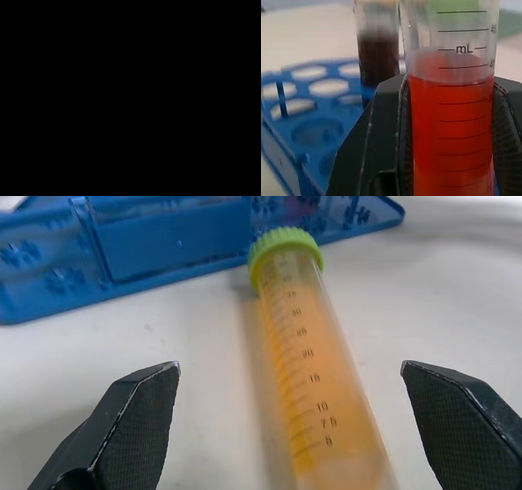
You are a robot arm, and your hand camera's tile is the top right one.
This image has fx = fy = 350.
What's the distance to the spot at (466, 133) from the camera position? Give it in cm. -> That's 9.3 cm.
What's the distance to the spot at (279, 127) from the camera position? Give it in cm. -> That's 19.3 cm.
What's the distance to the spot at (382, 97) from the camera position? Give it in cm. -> That's 8.7 cm.
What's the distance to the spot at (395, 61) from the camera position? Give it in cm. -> That's 23.6 cm.
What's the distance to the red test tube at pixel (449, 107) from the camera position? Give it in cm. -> That's 9.1 cm.
